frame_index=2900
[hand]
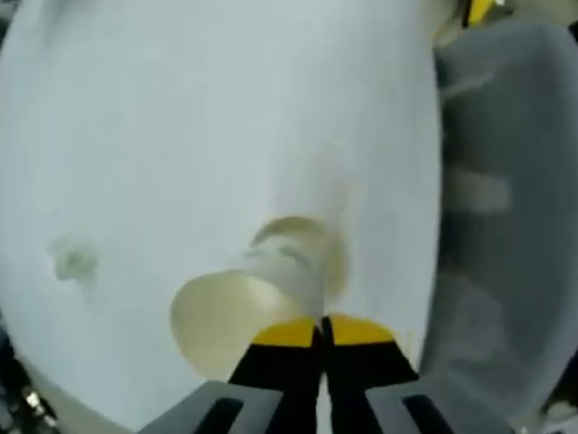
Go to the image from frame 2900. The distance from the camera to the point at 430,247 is 27 cm.
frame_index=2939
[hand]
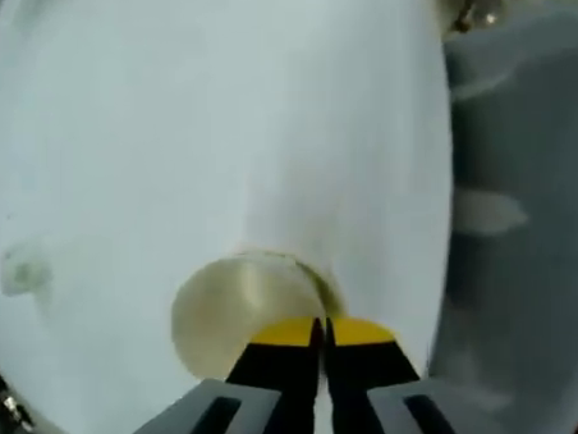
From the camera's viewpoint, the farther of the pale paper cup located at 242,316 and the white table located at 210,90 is the white table.
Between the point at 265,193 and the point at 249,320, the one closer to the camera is the point at 249,320.
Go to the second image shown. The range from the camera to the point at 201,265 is 22 cm.
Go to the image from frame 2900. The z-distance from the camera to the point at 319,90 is 26 cm.
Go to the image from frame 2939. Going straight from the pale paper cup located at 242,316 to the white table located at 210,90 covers 19 cm.
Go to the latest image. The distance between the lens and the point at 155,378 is 24 cm.
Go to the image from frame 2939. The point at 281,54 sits 20 cm from the camera.
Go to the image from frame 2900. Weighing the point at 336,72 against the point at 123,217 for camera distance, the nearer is the point at 336,72.
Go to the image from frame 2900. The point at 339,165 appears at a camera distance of 27 cm.
